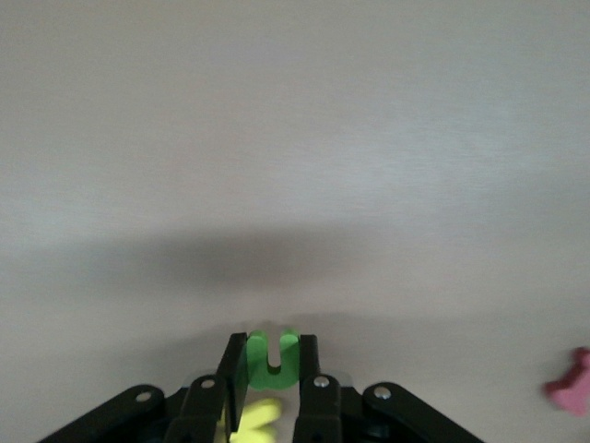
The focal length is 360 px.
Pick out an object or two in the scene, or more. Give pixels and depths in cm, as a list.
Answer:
- green letter (263,353): 14.7 cm

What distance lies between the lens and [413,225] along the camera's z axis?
17.7 centimetres

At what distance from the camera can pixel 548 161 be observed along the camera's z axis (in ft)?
0.567

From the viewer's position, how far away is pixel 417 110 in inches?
6.87

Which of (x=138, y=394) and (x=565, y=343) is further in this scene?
(x=565, y=343)

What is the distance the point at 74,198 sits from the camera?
18.3 cm

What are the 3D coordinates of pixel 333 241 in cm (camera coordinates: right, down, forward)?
(1.8, 0.9, 17.8)

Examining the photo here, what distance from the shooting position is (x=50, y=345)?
0.186 metres

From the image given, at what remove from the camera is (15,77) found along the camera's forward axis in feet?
0.597

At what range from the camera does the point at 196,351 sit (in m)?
0.183

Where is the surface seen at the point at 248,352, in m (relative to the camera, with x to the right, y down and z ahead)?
(-0.020, 0.053, 0.147)

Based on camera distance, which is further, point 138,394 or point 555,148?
point 555,148

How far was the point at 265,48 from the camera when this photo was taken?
0.579ft

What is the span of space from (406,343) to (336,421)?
100 mm

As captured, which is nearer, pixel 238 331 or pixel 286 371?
pixel 286 371

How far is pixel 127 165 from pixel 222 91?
0.201ft

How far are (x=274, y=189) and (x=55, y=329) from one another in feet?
0.447

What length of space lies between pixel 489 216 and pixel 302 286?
0.323 ft
